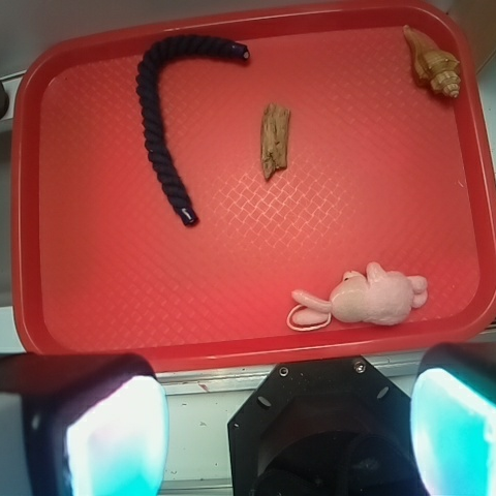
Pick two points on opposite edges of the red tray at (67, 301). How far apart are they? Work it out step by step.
True size ~ 40.7 cm
Opposite edges: (13, 212), (490, 164)
Size in the image = sqrt((490 - 13)**2 + (212 - 164)**2) = 479 px
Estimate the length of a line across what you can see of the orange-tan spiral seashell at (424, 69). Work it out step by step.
True size ~ 3.1 cm
Opposite edges: (416, 81), (440, 48)
Size in the image = sqrt((440 - 416)**2 + (81 - 48)**2) = 41 px
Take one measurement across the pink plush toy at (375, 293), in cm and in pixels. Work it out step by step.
True size ~ 10.7 cm
Opposite edges: (292, 295), (427, 293)
Size in the image = sqrt((427 - 292)**2 + (295 - 293)**2) = 135 px
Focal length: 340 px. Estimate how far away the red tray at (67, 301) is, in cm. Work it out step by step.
Distance from the camera = focal length * true size / size in the image = 340 * 40.7 / 479 = 28.9 cm
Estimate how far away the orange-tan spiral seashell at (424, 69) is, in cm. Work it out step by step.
Distance from the camera = focal length * true size / size in the image = 340 * 3.1 / 41 = 25.7 cm
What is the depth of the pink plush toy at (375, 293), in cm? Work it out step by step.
Distance from the camera = focal length * true size / size in the image = 340 * 10.7 / 135 = 26.9 cm
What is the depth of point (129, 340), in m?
0.282
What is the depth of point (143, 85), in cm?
29.2
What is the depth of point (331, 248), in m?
0.285
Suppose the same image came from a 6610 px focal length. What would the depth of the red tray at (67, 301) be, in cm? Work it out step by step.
Distance from the camera = focal length * true size / size in the image = 6610 * 40.7 / 479 = 561.6 cm
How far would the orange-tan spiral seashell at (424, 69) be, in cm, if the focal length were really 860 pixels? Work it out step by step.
Distance from the camera = focal length * true size / size in the image = 860 * 3.1 / 41 = 65.0 cm
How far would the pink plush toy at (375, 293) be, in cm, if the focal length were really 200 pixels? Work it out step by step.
Distance from the camera = focal length * true size / size in the image = 200 * 10.7 / 135 = 15.9 cm
